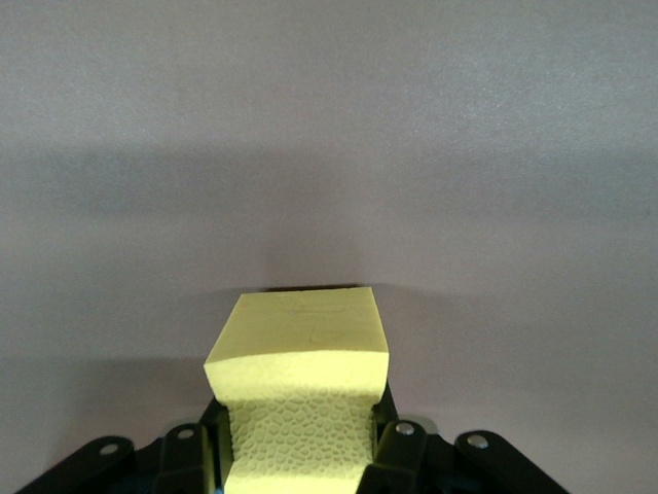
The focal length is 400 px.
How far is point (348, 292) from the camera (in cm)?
17.7
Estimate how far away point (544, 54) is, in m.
0.166
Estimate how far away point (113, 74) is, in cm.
17.1
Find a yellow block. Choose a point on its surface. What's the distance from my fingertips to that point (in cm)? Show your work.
Where the fingertips would meet: at (305, 393), depth ≈ 16.4 cm
Yellow block: at (295, 365), depth ≈ 12.4 cm
Ahead = object depth - fingertip depth = 12.4 - 16.4 = -4.0 cm
Right of the fingertips ≈ 0.0 cm
Down from the fingertips ≈ -2.3 cm
Total distance = √(ahead² + right² + down²) = √((-4.0)² + 0.0² + (-2.3)²) = 4.6 cm
